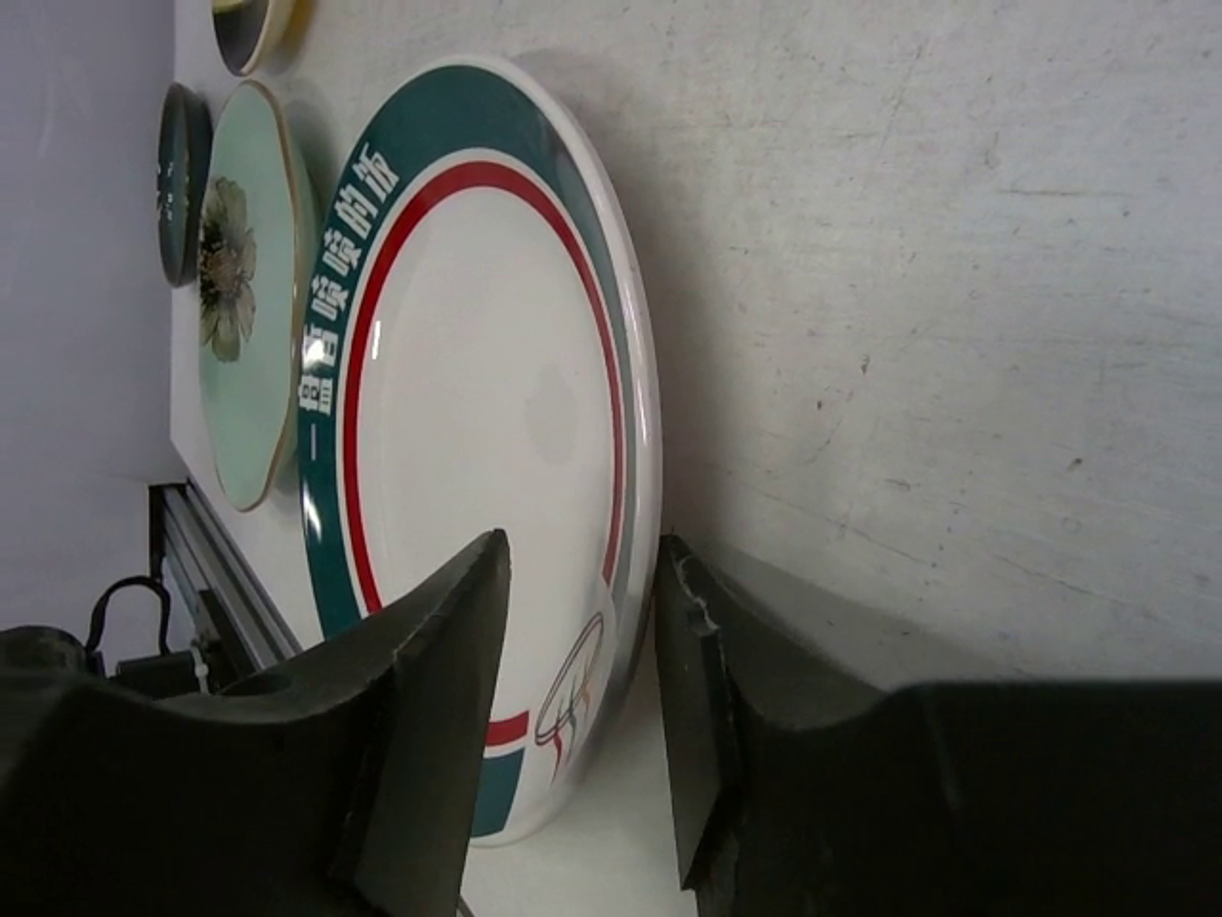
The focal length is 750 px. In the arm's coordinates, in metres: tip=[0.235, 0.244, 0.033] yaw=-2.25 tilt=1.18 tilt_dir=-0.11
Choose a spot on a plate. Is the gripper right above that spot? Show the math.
Plate: pixel (260, 214)
Where the gripper would land: (617, 550)
Offset right in the image ≈ -0.282 m
Offset up in the image ≈ 0.145 m
Image right, in the arm's axes = (cos(yaw), sin(yaw)) = (cos(-2.25), sin(-2.25)) = (-0.628, -0.778)
Image up, in the arm's axes = (-sin(yaw), cos(yaw)) = (0.778, -0.628)
Move = offset right × image right + offset up × image up = -0.282 × (-0.628, -0.778) + 0.145 × (0.778, -0.628) = (0.290, 0.128) m
New position = tip + move = (0.235, 0.244) + (0.290, 0.128) = (0.525, 0.372) m
Length of the move = √(0.290² + 0.128²) = 0.317 m
Lined up (within 0.02 m)? 0.317 ≥ 0.02, so no
